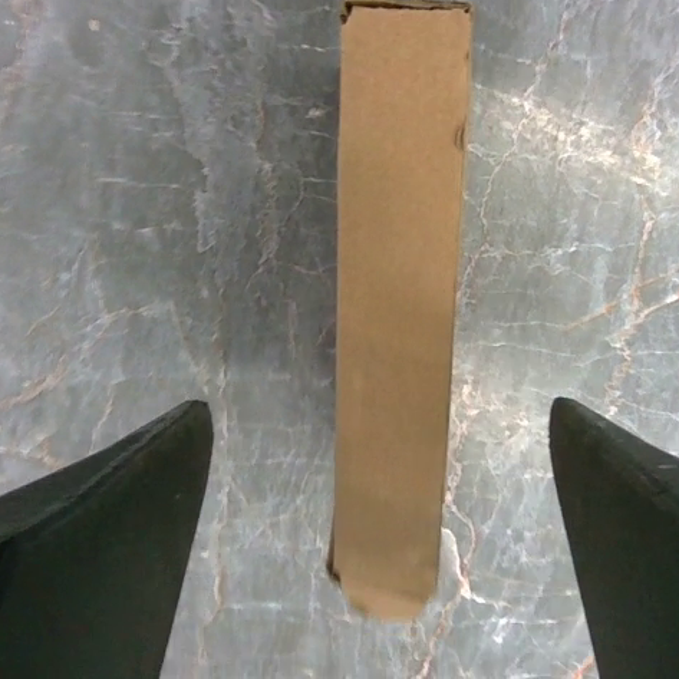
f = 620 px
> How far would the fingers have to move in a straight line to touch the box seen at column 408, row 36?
Approximately 0.082 metres
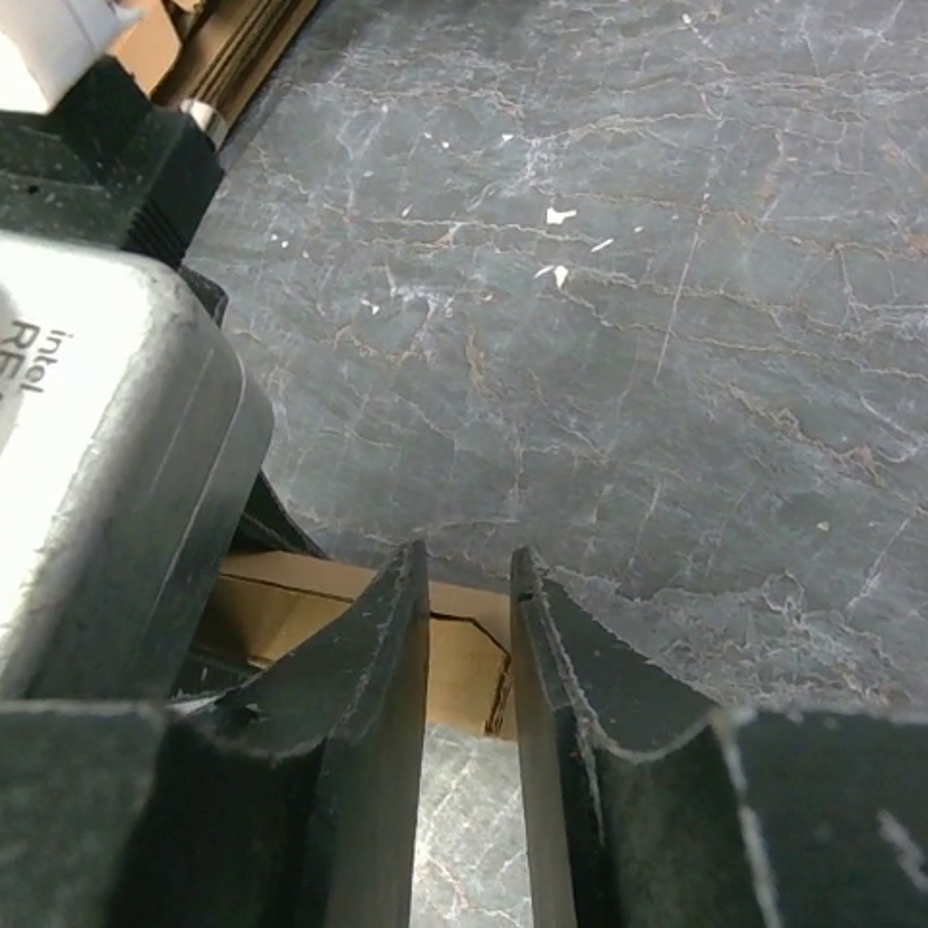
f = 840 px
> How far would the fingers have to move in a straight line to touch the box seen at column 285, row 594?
Approximately 0.055 metres
